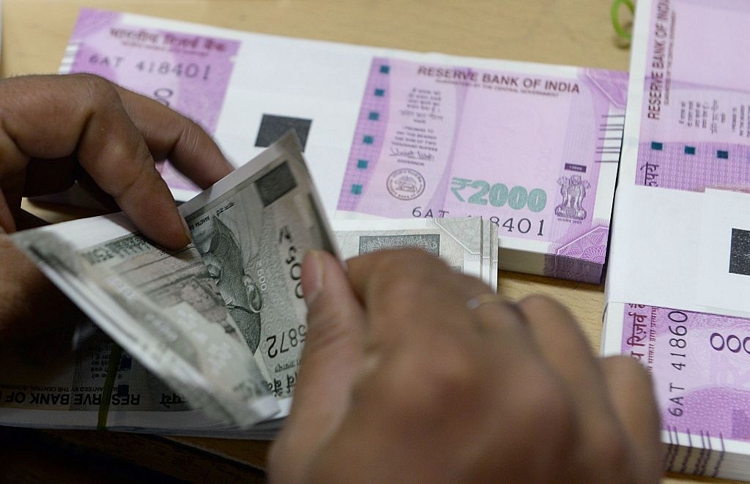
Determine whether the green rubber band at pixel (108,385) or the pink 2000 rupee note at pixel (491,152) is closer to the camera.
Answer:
green rubber band
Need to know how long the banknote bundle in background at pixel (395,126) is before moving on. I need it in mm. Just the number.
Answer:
176
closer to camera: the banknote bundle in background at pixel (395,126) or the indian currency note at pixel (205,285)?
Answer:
indian currency note
